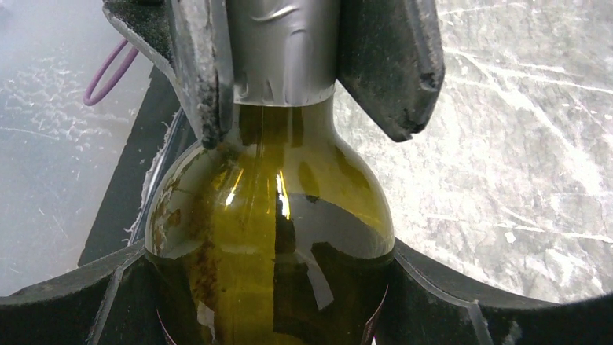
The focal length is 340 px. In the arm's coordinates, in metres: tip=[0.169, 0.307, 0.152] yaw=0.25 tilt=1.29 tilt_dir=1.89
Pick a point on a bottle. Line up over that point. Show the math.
Bottle: at (268, 231)
Going straight down, the gripper lands at: (274, 229)
Error right in the picture ≈ 0.018 m
Error up in the picture ≈ -0.021 m
Picture right, in the arm's axes = (cos(yaw), sin(yaw)) = (cos(0.25), sin(0.25)) = (0.969, 0.247)
Picture up, in the arm's axes = (-sin(yaw), cos(yaw)) = (-0.247, 0.969)
Move = error right × picture right + error up × picture up = 0.018 × (0.969, 0.247) + (-0.021) × (-0.247, 0.969) = (0.023, -0.016) m
Goal = tip + move = (0.169, 0.307) + (0.023, -0.016) = (0.192, 0.291) m
Distance to move = √(0.023² + (-0.016)²) = 0.028 m
Lined up already (within 0.02 m)? 0.028 ≥ 0.02, so no
